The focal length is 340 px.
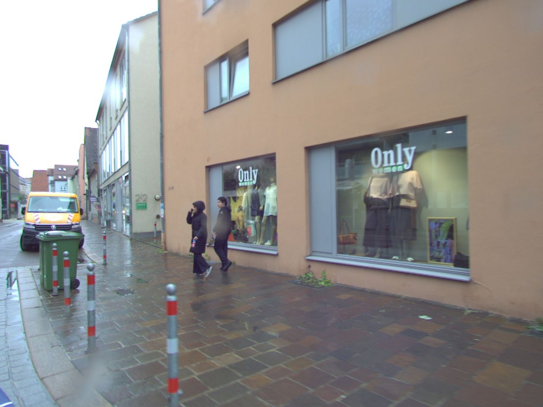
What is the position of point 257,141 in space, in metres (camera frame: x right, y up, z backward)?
(-0.34, 1.42, -8.14)

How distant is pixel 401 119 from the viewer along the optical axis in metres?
5.59

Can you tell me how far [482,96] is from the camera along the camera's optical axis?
4784 mm

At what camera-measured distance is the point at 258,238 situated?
9690mm

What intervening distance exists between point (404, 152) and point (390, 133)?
843 mm

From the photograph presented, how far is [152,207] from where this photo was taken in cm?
1593

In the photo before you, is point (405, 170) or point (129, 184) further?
point (129, 184)

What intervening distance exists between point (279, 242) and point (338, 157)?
2949 mm

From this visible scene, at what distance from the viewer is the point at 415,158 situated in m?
5.72

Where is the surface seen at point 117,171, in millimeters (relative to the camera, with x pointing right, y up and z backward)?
(-9024, 1797, -19658)

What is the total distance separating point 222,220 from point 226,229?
0.78 ft

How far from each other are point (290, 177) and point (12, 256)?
9854 millimetres

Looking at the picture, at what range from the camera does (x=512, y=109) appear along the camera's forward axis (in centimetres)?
454

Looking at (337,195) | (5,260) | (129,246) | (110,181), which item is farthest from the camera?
(110,181)

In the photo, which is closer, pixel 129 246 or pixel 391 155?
pixel 391 155

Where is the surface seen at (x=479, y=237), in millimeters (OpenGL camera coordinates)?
(3236, -518, -5587)

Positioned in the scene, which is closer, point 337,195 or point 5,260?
point 337,195

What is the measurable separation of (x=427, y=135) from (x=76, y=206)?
13255 millimetres

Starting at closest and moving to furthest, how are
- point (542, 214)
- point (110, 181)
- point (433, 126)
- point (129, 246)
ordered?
point (542, 214) < point (433, 126) < point (129, 246) < point (110, 181)

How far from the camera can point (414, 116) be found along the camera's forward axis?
17.9 ft

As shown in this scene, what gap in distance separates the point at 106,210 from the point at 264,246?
2259 centimetres

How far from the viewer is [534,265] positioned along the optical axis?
4399mm

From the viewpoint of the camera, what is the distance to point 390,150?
6.49 m
